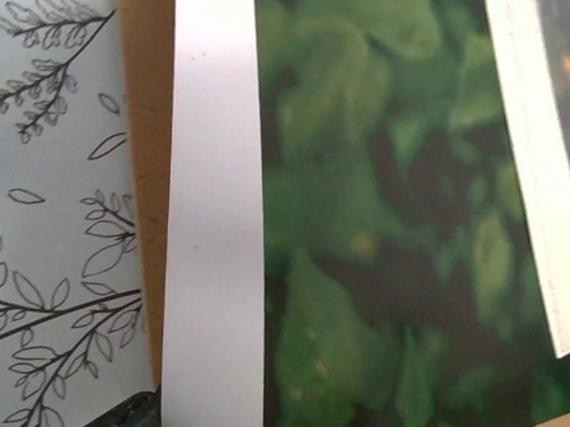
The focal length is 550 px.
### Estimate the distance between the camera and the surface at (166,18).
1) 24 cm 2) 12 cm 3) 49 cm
2) 12 cm

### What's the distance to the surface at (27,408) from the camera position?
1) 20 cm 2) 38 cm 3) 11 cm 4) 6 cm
3) 11 cm

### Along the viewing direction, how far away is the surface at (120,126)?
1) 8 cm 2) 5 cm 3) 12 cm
3) 12 cm

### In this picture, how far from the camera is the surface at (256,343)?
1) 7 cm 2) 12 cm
2) 12 cm

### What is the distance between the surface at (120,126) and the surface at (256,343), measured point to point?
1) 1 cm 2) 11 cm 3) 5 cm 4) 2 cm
3) 5 cm

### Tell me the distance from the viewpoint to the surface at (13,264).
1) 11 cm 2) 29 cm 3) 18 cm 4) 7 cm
1) 11 cm

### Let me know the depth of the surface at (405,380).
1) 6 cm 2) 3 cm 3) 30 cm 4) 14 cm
4) 14 cm

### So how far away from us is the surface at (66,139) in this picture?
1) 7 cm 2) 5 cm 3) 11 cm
3) 11 cm

